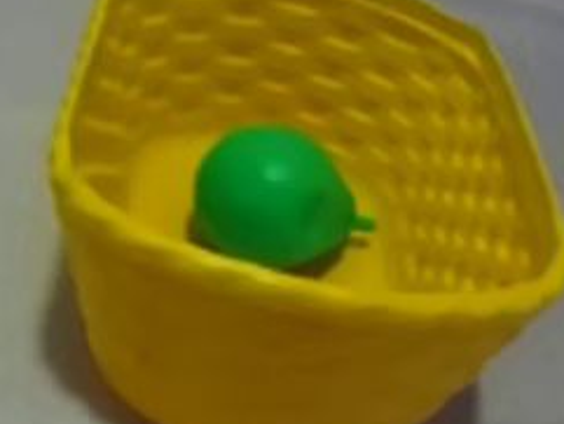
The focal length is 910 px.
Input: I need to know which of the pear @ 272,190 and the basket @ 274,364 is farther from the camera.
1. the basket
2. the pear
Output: 2. the pear
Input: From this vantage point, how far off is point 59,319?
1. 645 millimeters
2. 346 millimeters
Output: 2. 346 millimeters
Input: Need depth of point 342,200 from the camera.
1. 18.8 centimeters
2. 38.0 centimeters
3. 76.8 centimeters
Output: 2. 38.0 centimeters
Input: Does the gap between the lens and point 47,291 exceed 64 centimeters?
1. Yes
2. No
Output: 2. No
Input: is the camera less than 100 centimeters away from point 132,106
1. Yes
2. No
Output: 1. Yes
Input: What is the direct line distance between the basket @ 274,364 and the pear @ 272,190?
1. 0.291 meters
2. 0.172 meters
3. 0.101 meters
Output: 3. 0.101 meters
